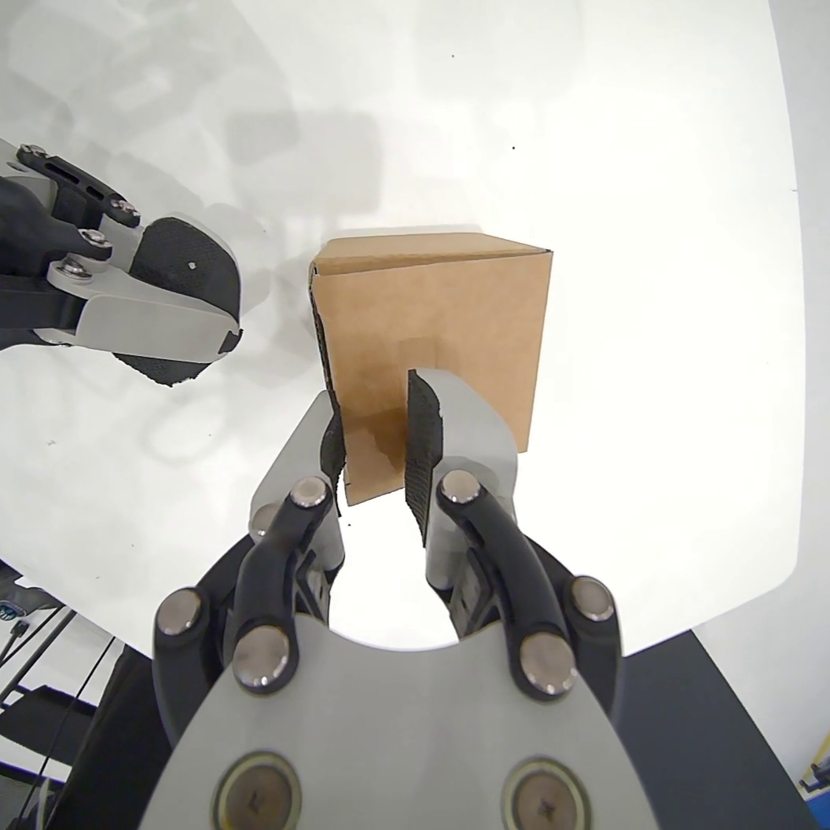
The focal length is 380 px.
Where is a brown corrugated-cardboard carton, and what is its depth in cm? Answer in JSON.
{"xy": [461, 303], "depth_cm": 12.7}
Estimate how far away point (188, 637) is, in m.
0.065
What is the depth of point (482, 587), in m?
0.077
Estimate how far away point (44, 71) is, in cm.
14.4
